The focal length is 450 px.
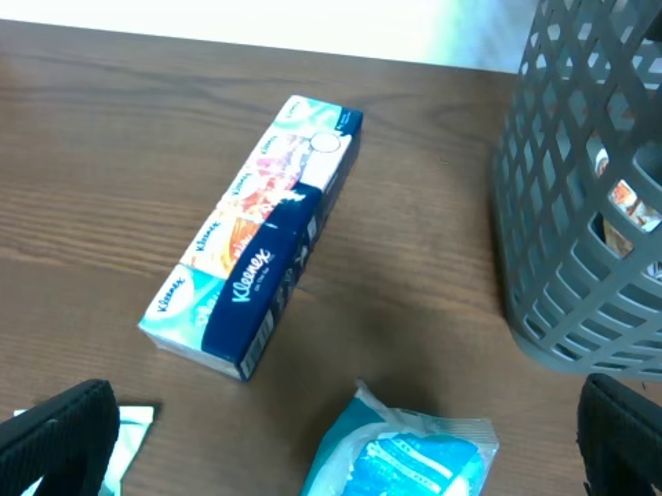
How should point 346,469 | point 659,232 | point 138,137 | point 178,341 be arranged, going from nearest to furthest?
point 659,232 → point 346,469 → point 178,341 → point 138,137

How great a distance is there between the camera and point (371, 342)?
0.350 meters

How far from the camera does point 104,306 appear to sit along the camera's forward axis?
35.8 centimetres

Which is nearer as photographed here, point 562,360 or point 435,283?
point 562,360

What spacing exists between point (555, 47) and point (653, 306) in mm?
154

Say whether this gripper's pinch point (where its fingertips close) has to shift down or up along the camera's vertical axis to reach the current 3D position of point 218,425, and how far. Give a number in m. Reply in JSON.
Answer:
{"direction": "down", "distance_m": 0.090}

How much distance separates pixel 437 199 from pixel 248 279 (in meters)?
0.214

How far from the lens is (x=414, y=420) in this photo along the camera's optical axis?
25.5 cm

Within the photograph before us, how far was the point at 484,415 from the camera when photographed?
0.321 m

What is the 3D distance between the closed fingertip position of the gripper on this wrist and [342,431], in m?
0.196

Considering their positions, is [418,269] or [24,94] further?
[24,94]

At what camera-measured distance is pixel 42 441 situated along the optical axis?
67mm

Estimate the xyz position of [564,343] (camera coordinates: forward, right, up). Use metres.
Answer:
(0.285, 0.149, -0.061)

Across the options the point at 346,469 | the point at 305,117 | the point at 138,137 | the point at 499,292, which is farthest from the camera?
the point at 138,137

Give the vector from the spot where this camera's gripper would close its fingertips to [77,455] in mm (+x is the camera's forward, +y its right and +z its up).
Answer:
(-23, -40, 0)

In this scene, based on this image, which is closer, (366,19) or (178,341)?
(178,341)

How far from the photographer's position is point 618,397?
76 mm

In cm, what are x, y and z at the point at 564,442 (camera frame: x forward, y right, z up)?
(8.4, 4.4, -3.7)

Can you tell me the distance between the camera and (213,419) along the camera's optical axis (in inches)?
12.27

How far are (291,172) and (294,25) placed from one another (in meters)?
0.275

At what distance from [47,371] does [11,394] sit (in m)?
0.026

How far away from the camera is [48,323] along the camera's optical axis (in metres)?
0.348

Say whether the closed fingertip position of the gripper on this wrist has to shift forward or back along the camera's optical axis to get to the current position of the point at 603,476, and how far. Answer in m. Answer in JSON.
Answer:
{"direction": "back", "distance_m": 0.023}

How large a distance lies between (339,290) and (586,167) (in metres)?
0.211

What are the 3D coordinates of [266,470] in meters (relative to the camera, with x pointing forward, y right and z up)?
(0.295, -0.043, -0.148)

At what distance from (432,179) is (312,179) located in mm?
143

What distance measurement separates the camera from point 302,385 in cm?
32.8
